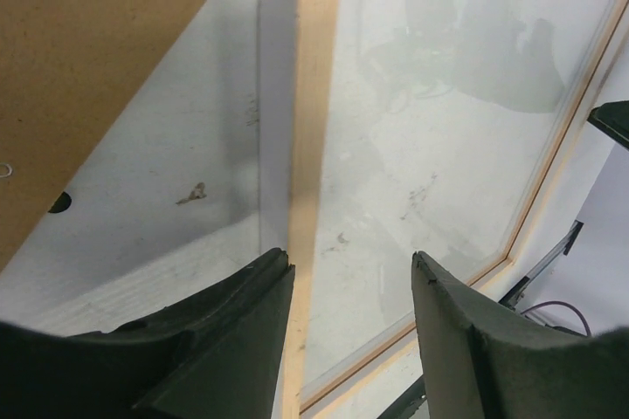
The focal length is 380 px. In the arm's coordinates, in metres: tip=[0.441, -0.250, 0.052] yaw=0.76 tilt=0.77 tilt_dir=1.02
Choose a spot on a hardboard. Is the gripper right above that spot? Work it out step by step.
Hardboard: pixel (79, 50)
Going straight down, the gripper lands at: (311, 226)
Gap right in the image ~ -0.052 m
Gap up in the image ~ 0.082 m
Image right, in the arm's axes = (cos(yaw), sin(yaw)) = (cos(0.76), sin(0.76)) = (0.725, 0.689)
Image up, in the arm's axes = (-sin(yaw), cos(yaw)) = (-0.689, 0.725)
Move = gap right * image right + gap up * image up = -0.052 * (0.725, 0.689) + 0.082 * (-0.689, 0.725) = (-0.094, 0.024) m
New position = tip + move = (0.441, -0.250) + (-0.094, 0.024) = (0.347, -0.226) m
Length of the move = sqrt((-0.094)**2 + 0.024**2) = 0.097 m
Lined up (within 0.02 m)? 0.097 >= 0.02, so no
